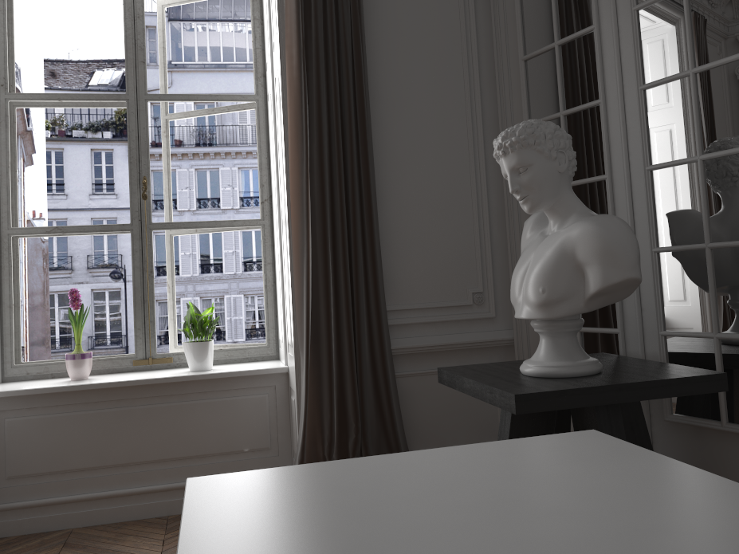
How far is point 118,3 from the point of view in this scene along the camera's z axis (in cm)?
665

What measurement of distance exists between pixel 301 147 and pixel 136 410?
157 cm

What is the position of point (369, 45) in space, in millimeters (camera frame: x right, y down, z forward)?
(0, -1187, 3551)

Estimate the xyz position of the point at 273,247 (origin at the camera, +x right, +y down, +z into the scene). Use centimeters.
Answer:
(-56, -17, 410)

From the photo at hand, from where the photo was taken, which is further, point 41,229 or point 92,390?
point 41,229

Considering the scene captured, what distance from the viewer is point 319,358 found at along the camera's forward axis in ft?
11.0

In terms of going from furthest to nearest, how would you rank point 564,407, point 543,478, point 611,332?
1. point 611,332
2. point 564,407
3. point 543,478

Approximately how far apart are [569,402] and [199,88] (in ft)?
18.5

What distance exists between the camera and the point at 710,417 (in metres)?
2.66

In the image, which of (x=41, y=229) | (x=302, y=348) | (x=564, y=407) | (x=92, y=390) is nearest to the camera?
(x=564, y=407)

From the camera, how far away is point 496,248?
145 inches

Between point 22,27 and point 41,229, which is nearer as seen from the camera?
point 41,229

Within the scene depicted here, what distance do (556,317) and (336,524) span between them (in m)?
1.47

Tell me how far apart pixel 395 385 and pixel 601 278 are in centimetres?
146

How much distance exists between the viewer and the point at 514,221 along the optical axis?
3545 mm

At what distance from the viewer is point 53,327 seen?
21.1 ft

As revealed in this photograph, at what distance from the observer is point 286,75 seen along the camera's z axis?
335 cm

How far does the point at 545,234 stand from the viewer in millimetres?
2579

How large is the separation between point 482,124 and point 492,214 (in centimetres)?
47

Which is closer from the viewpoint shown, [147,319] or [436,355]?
[436,355]

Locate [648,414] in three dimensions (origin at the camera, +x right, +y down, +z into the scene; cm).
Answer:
(114, 56, 290)

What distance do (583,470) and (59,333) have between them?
6.05 metres

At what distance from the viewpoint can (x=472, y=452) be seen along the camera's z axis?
1.49 metres
